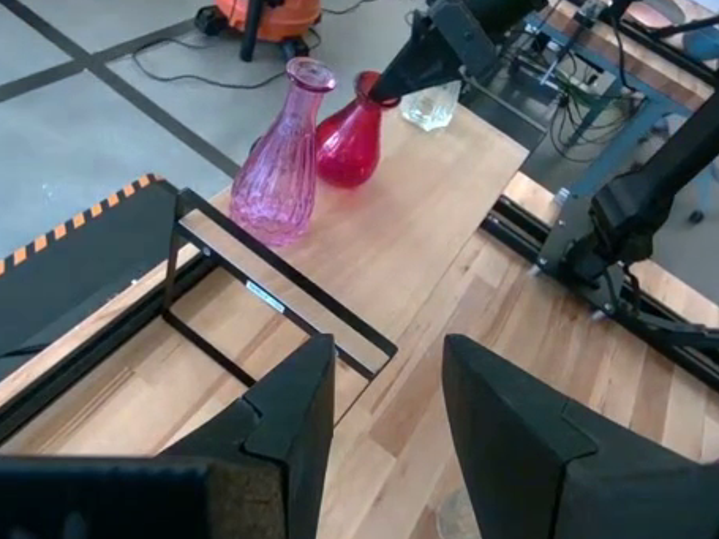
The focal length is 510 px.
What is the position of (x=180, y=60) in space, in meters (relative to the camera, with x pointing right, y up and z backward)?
(-0.759, 0.885, -2.145)

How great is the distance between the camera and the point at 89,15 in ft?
6.989

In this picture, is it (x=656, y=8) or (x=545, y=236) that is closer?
(x=545, y=236)

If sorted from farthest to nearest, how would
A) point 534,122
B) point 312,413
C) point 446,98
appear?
point 534,122 → point 446,98 → point 312,413

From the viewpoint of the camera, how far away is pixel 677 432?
649 mm

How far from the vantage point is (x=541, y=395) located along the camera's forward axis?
7.7 centimetres

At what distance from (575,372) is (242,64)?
209.9 centimetres

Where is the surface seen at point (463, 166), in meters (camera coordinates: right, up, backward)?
(0.117, 0.116, -0.582)

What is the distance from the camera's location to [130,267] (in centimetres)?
145.7

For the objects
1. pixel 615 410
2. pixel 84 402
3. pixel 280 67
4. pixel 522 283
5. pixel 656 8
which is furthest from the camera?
pixel 280 67

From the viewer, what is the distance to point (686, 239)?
253.5 centimetres

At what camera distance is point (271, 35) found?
7.747 ft

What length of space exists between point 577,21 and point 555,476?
5.806ft

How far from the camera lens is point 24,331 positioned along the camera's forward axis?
49.36 inches

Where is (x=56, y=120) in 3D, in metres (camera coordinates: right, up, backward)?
(-1.042, 0.510, -1.721)

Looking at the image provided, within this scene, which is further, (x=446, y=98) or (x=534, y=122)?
(x=534, y=122)

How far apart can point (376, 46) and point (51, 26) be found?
1.559 meters

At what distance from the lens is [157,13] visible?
2.293 metres

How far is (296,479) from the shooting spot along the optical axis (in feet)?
0.209

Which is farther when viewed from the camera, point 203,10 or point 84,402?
point 203,10

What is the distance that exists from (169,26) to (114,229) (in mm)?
1237

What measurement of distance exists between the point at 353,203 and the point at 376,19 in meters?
2.845

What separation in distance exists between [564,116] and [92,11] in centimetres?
237.0
